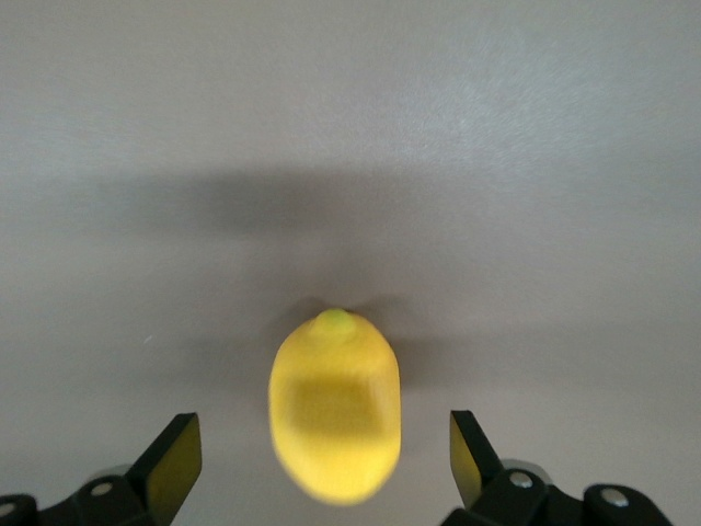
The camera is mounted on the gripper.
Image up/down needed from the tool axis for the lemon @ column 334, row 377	Up
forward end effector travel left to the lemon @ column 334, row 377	0.6 in
